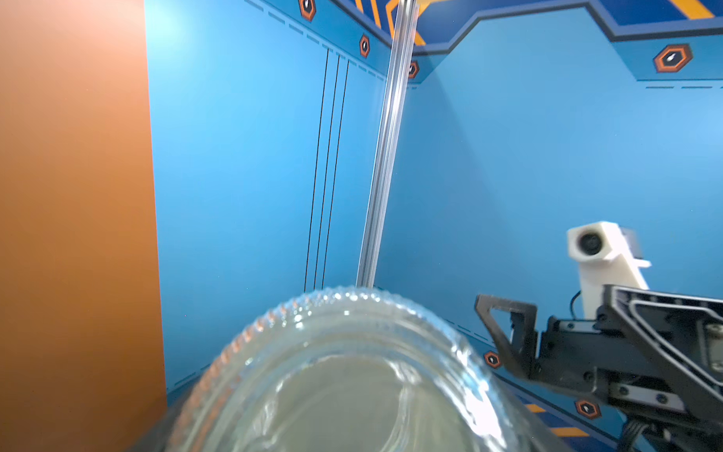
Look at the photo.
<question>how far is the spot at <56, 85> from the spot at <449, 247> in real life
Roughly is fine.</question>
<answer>769 millimetres.</answer>
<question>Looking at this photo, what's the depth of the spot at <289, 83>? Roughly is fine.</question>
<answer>479 millimetres.</answer>
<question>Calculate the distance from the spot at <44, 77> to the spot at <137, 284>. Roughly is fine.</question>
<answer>242 millimetres.</answer>
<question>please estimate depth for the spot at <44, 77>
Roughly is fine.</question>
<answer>241 millimetres.</answer>
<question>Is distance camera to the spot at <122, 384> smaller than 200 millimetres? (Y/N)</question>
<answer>N.</answer>
